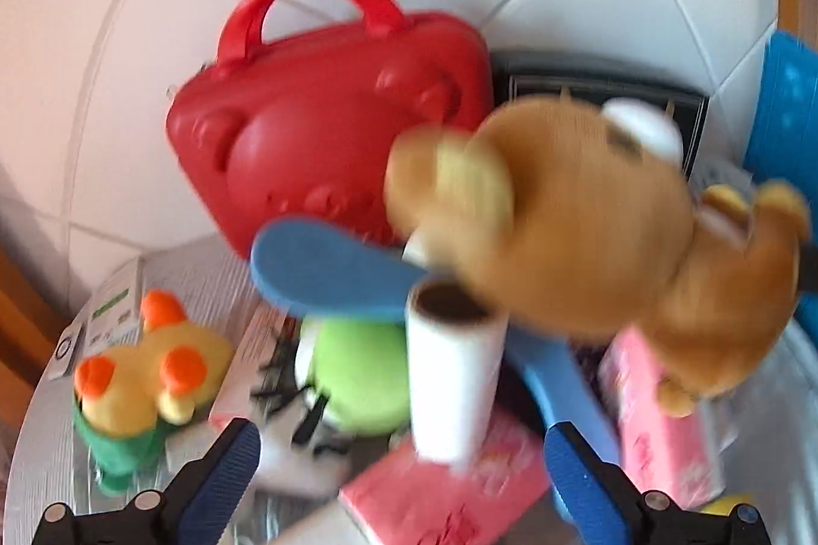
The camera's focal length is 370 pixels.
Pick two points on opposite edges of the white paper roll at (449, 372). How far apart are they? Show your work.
Actual size ≈ 4.4 cm
Edge pixels: (408, 364), (497, 382)
Size in the image = √((497 - 408)² + (382 - 364)²) = 91 px
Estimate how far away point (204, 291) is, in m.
0.421
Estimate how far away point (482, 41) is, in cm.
23.5
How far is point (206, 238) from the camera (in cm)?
49.9
